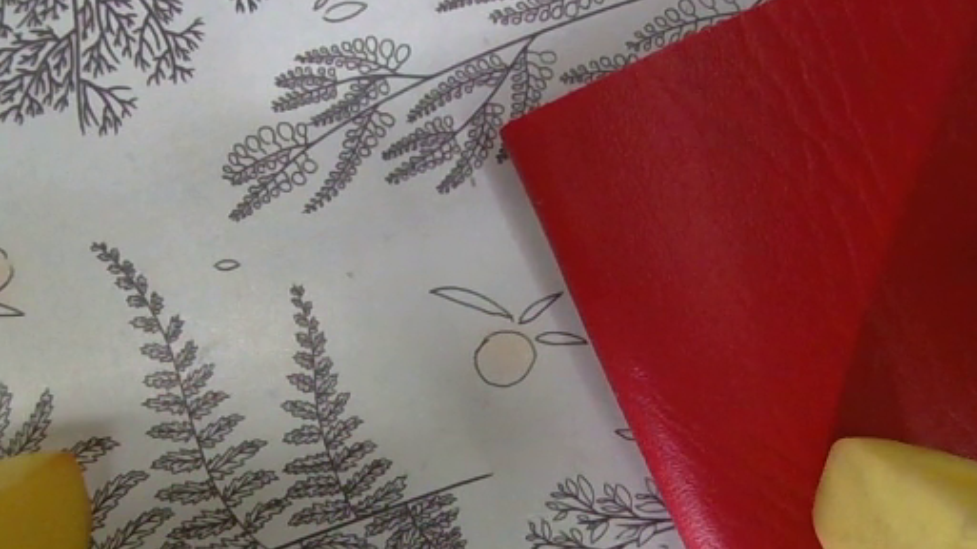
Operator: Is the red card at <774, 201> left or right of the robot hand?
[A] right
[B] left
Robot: A
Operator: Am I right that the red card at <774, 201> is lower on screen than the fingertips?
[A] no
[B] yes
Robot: A
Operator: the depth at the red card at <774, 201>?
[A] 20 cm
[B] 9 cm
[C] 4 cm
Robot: B
